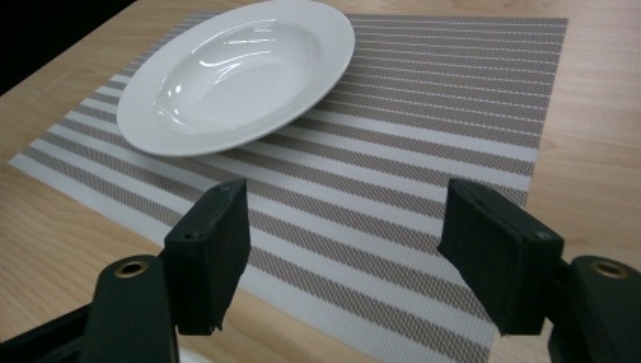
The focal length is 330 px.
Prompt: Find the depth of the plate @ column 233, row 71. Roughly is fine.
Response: 0.33 m

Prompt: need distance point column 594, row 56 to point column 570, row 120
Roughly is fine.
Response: 0.07 m

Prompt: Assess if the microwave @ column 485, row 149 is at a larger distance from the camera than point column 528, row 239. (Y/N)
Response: not visible

